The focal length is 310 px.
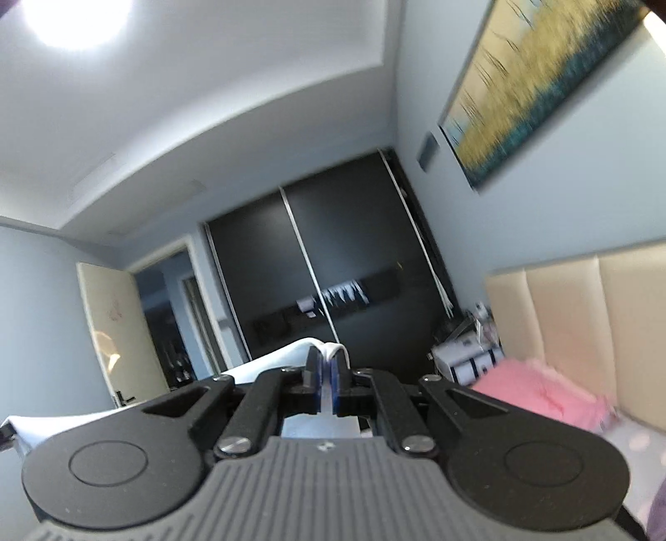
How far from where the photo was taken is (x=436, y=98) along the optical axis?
1.375 m

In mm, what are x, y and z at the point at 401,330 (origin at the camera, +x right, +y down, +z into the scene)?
(592, 398, 2430)

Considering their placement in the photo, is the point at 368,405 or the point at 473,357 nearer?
the point at 368,405

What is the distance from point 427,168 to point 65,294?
2830 mm

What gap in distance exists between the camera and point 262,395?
79 mm

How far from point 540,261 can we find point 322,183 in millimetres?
1907

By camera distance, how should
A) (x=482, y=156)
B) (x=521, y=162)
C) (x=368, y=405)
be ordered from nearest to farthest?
1. (x=368, y=405)
2. (x=521, y=162)
3. (x=482, y=156)

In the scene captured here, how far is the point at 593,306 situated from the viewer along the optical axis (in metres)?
0.709

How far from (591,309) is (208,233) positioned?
278.4cm

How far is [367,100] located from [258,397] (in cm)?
233.0

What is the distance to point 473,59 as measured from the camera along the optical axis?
866mm

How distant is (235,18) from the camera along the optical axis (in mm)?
1172

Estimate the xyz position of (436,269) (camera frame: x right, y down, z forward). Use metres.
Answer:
(0.888, -0.092, 2.461)

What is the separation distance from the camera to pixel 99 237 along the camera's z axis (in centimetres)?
232.4

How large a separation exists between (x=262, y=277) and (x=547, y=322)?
2.125m

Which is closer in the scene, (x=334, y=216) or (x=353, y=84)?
(x=353, y=84)

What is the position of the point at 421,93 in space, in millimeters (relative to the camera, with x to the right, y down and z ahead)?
(542, -1079, 1517)

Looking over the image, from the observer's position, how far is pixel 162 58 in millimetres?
1243

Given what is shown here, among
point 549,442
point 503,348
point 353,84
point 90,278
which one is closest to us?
point 549,442

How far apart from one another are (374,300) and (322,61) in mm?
1808

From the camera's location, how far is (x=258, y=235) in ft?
8.577

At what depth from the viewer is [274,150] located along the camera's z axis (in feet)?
7.455

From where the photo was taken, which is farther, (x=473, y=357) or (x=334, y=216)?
(x=334, y=216)
